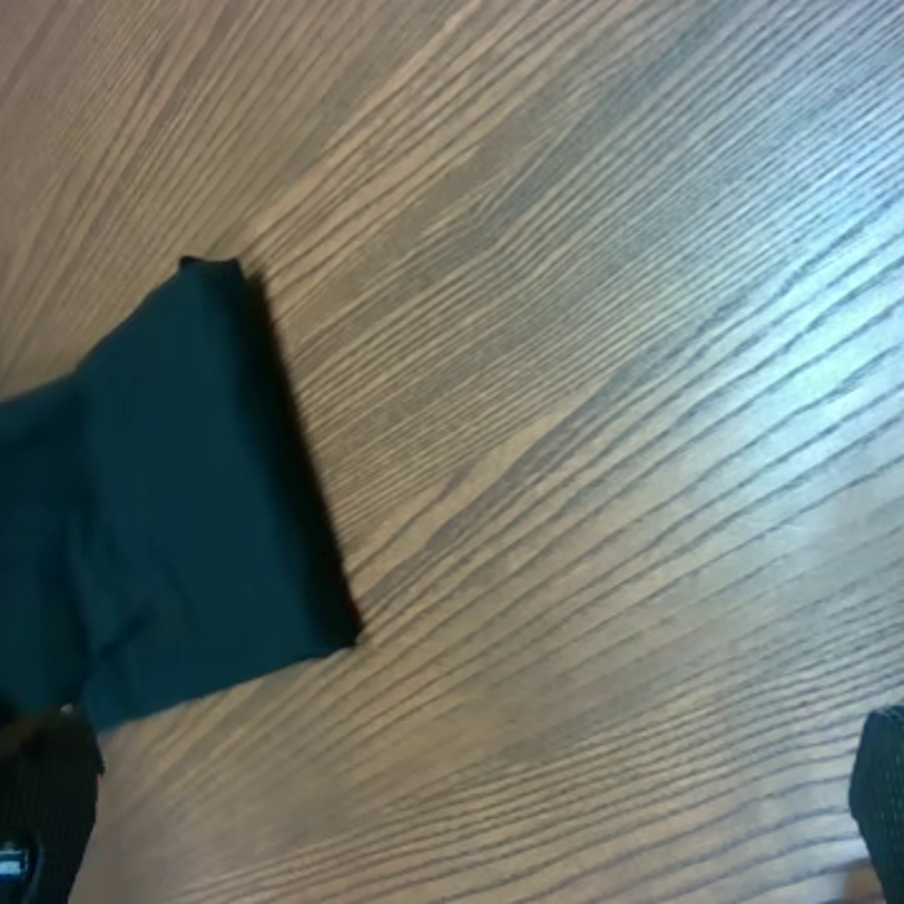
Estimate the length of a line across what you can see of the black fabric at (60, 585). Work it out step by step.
Physical size ≈ 19.7 cm
Edges: (0, 405), (108, 727)
Size in the image = √((108 − 0)² + (727 − 405)²) = 340 px
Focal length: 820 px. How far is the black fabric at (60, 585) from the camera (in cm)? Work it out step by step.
Depth = focal length × physical size / size in the image = 820 × 19.7 / 340 = 47.5 cm
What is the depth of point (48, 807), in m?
0.085
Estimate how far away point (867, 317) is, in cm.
25.8
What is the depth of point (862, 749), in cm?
9.5
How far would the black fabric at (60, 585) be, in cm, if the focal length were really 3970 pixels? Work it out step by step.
Depth = focal length × physical size / size in the image = 3970 × 19.7 / 340 = 230.0 cm
